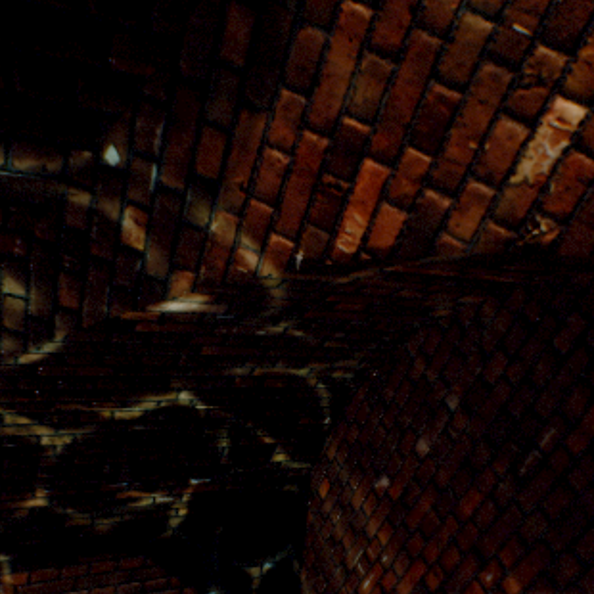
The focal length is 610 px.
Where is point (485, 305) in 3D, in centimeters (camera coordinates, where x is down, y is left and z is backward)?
(6, -76, -252)

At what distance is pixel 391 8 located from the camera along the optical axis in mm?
1616

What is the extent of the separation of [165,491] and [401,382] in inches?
56.7

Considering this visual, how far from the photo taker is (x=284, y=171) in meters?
1.86

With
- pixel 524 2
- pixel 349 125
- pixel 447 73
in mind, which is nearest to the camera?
pixel 524 2

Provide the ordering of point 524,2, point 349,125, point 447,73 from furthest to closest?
point 349,125, point 447,73, point 524,2

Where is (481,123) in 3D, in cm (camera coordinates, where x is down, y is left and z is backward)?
(-40, -45, -161)

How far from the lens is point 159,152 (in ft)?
6.30

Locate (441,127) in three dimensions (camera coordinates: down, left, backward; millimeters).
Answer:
(-405, -363, -1653)

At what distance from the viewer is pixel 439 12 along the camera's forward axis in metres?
1.58

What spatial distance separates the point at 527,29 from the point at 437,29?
204 millimetres

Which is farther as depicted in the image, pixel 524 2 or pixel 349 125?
pixel 349 125

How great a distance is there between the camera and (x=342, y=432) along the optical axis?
340cm

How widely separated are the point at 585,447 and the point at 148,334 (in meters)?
1.64

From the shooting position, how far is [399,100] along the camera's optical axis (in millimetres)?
1679

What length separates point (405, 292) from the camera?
2336 millimetres

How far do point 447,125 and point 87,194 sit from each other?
3.61 feet

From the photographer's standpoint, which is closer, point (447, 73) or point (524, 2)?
point (524, 2)

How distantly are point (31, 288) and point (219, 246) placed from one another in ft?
2.34

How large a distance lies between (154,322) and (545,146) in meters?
1.43

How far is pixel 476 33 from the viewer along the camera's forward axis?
1.56m

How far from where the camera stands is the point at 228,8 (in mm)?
1725
